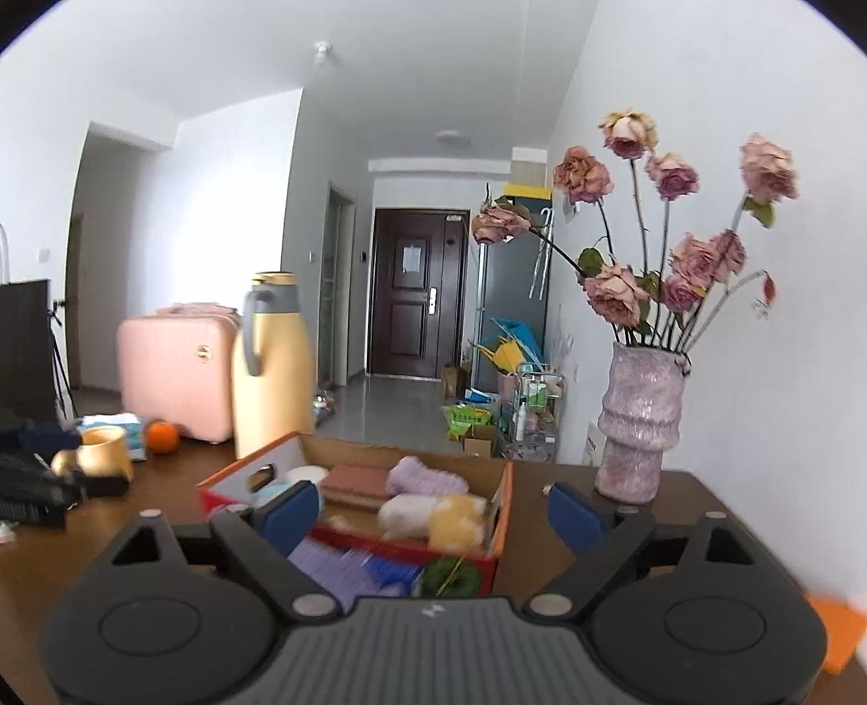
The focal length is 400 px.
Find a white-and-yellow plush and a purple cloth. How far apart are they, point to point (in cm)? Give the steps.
White-and-yellow plush: at (437, 516), depth ≈ 41.4 cm
Purple cloth: at (426, 478), depth ≈ 49.6 cm
Gap across the image ≈ 2.8 cm
Depth gap = 49.6 - 41.4 = 8.2 cm
Straight-line distance = √(gap across the image² + depth gap²) = √(2.8² + 8.2²) = 8.7 cm
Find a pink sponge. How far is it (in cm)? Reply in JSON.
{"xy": [355, 479], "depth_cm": 51.9}
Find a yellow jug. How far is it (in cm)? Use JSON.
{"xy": [270, 369], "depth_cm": 55.7}
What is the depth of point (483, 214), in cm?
44.7
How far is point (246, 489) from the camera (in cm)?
44.8
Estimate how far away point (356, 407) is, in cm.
364.3
